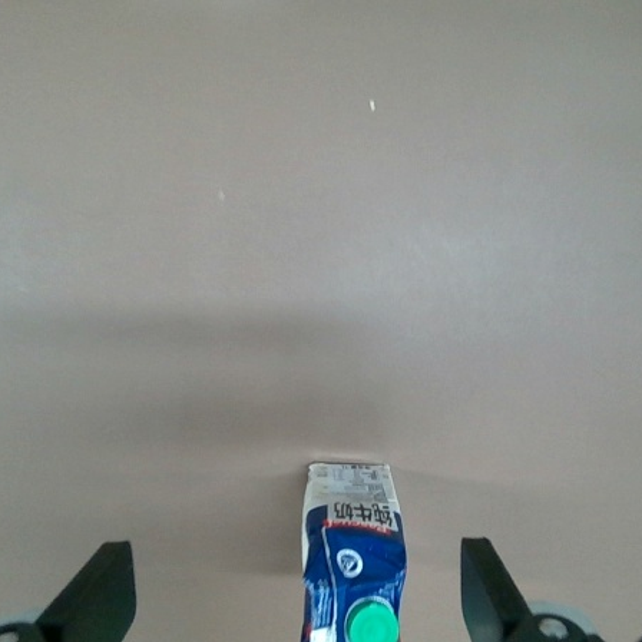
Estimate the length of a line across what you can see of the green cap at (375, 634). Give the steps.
True span ≈ 3.2 cm
Endpoints: (346, 634), (397, 634)
Span in pixels = 397 − 346 = 51 px
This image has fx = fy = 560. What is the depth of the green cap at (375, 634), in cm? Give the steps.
Depth = focal length × true span / span in pixels = 560 × 3.2 / 51 = 35.1 cm
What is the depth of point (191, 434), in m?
0.52
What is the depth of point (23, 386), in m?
0.51
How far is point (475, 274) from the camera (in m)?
0.50
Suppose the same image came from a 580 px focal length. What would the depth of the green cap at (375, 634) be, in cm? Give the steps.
Depth = focal length × true span / span in pixels = 580 × 3.2 / 51 = 36.4 cm
